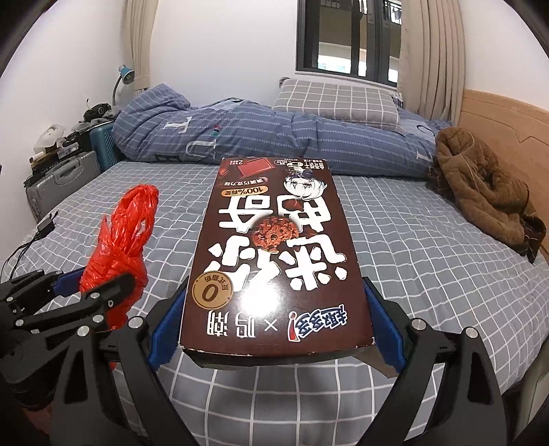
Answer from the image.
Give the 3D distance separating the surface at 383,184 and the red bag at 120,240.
83.2 cm

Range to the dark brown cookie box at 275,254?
11.0 cm

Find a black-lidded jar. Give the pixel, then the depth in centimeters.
I can't see the black-lidded jar here.

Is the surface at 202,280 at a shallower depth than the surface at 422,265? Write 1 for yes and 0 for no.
1

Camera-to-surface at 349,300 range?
9.4 cm

